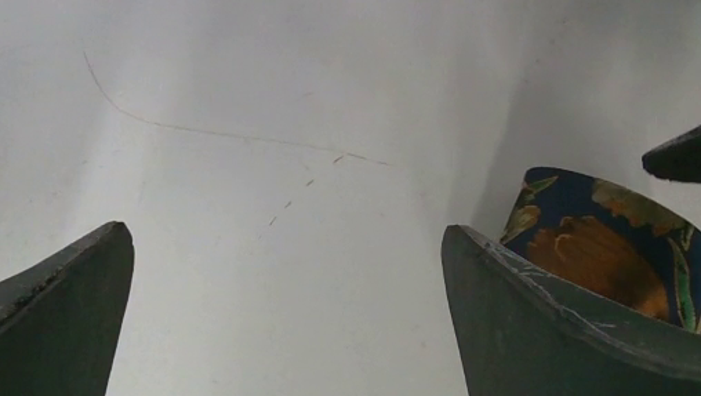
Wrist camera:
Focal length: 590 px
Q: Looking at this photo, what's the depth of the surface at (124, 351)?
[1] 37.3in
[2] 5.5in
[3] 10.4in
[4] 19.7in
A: 3
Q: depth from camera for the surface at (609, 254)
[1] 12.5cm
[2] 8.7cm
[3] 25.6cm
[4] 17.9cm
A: 3
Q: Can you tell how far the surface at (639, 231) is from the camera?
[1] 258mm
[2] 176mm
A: 1
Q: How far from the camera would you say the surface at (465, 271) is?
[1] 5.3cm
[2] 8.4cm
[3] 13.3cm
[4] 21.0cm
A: 3
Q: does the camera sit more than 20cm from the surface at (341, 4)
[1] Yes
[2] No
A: 1
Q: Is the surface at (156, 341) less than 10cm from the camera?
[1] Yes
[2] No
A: 2
